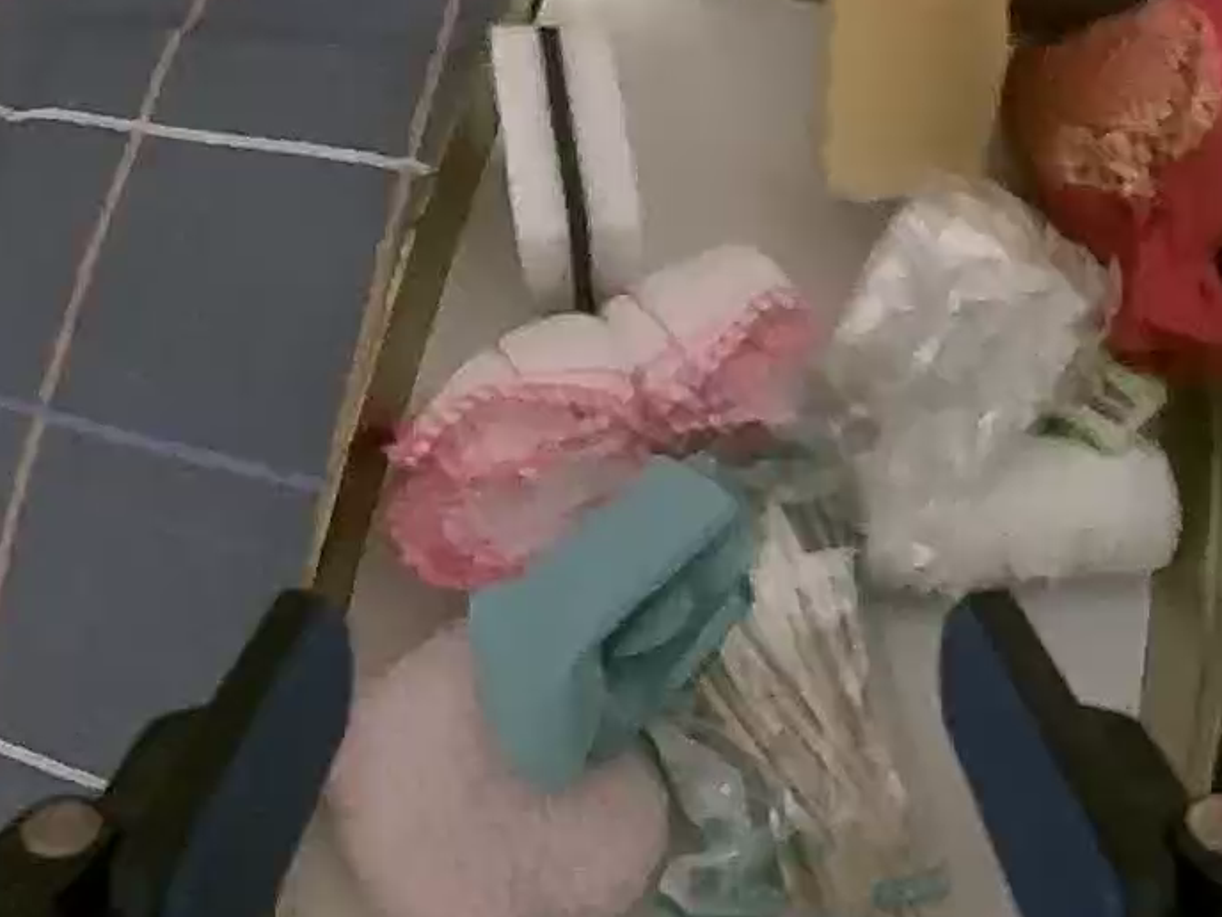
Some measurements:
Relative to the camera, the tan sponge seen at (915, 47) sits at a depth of 23 centimetres.
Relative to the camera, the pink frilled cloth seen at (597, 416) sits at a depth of 22 centimetres.
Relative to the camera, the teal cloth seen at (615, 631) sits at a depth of 20 centimetres.
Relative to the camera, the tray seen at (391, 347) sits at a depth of 24 centimetres.
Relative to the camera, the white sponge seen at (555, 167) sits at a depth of 23 centimetres.
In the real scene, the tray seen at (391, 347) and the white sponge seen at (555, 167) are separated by 5 centimetres, point to point.
